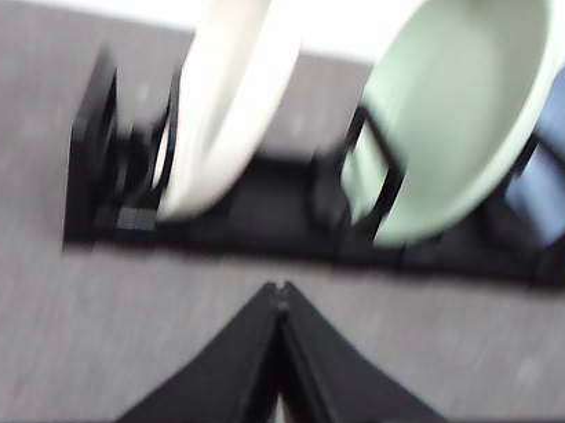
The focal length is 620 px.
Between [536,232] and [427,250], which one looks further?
[536,232]

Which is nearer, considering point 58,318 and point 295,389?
point 295,389

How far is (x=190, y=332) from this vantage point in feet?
1.117

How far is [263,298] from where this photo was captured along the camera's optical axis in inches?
4.78

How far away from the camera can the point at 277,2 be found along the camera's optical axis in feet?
0.924

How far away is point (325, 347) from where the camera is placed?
3.93 inches

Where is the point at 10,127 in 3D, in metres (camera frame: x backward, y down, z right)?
(-0.470, -0.064, -0.205)

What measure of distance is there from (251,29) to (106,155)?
12.8 cm

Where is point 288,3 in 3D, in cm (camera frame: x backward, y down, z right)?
(-28.2, -9.5, 0.3)

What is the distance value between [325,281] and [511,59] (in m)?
0.181

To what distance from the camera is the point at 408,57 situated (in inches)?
19.12

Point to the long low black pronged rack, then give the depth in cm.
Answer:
(281, 211), 45.2 cm

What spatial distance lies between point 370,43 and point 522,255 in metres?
0.423

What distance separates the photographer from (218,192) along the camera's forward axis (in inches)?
13.39

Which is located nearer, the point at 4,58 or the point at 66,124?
the point at 66,124

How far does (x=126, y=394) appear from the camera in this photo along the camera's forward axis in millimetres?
299

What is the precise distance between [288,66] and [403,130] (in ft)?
0.677

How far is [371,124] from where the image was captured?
0.447 metres
